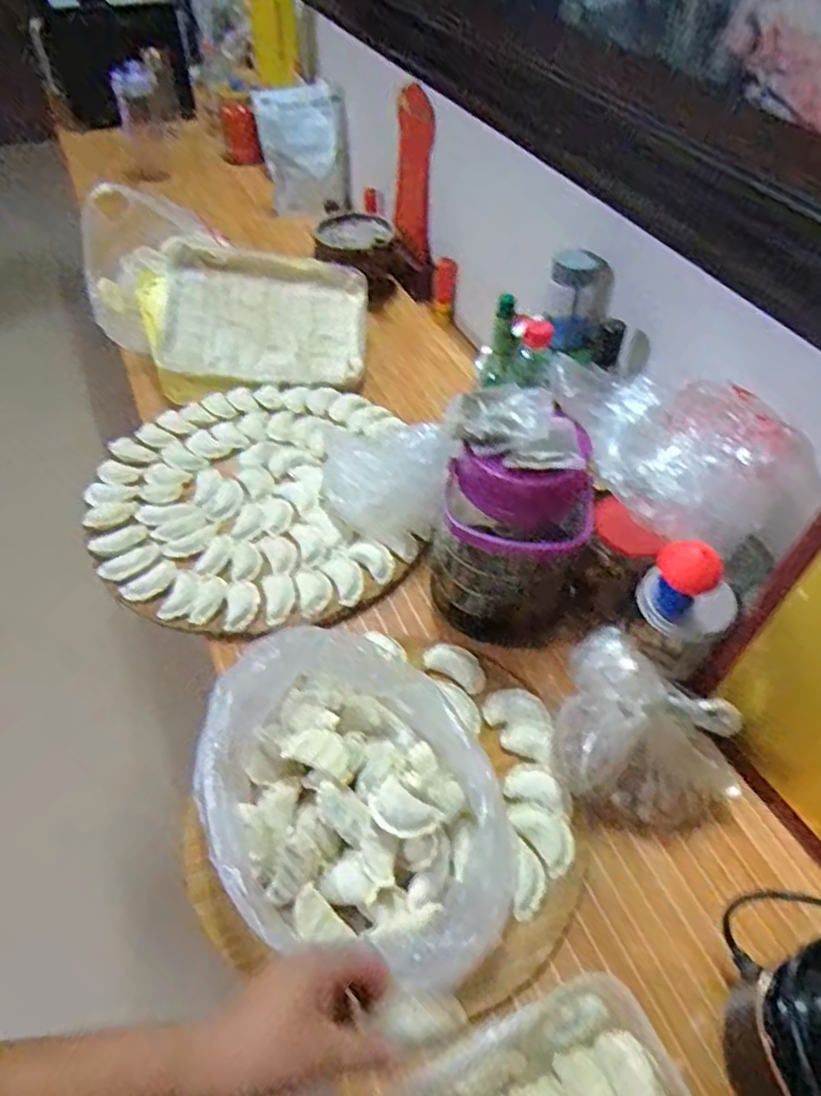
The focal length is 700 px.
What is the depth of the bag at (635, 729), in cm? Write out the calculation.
Edge pixels: (620, 630), (620, 824)
True span ≈ 17.7 cm
Span in pixels = 824 - 630 = 194 px
Depth = focal length * true span / span in pixels = 700 * 17.7 / 194 = 63.9 cm
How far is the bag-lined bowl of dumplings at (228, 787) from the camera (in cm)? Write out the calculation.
Edge pixels: (401, 662), (401, 988)
True span ≈ 28.0 cm
Span in pixels = 988 - 662 = 326 px
Depth = focal length * true span / span in pixels = 700 * 28.0 / 326 = 60.1 cm
